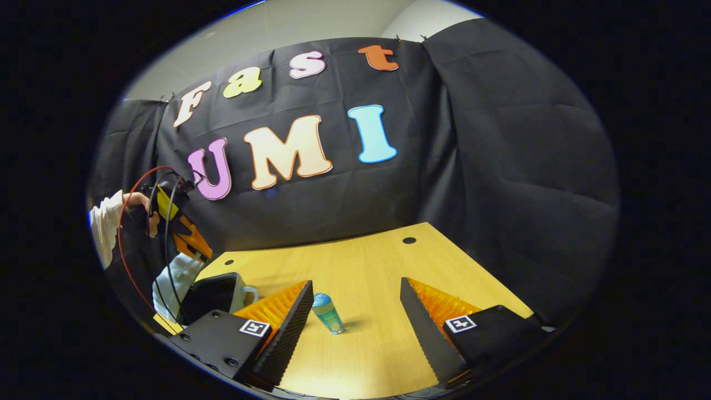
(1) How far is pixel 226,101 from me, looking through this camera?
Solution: 599 mm
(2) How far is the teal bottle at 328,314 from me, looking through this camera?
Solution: 260 mm
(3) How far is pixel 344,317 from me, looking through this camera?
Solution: 354 mm
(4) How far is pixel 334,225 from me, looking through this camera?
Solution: 797 mm
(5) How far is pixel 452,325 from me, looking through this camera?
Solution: 62 mm
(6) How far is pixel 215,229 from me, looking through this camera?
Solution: 730 mm
